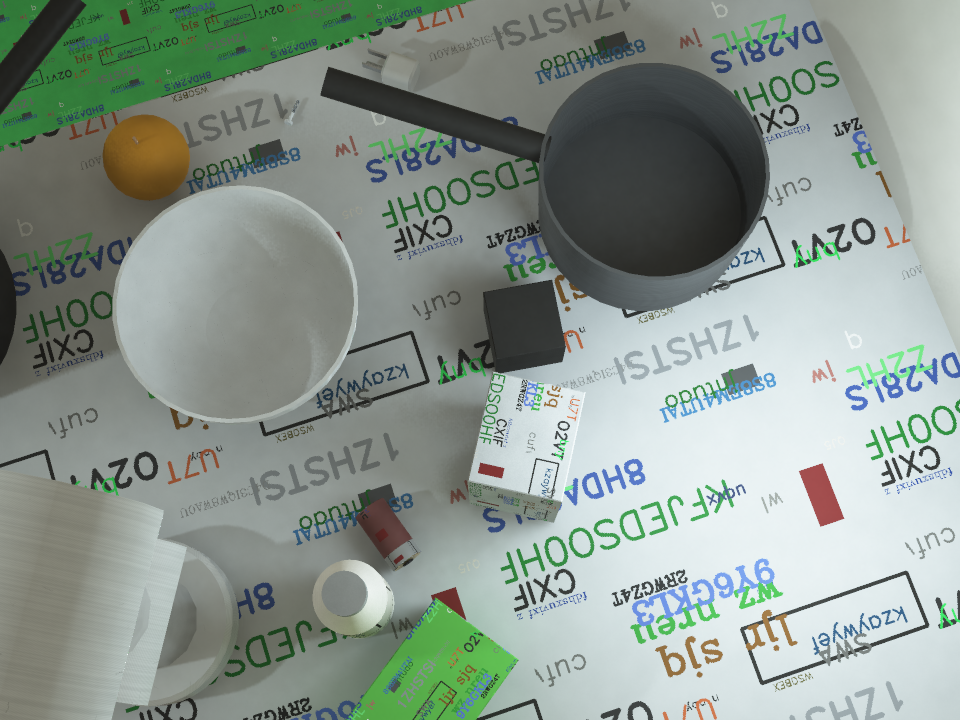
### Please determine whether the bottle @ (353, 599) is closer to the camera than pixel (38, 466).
Yes.

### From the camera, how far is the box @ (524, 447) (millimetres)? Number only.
973

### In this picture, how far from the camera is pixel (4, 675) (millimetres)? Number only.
583

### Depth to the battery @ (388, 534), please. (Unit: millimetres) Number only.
1058

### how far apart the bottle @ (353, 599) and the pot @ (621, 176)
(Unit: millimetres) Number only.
413

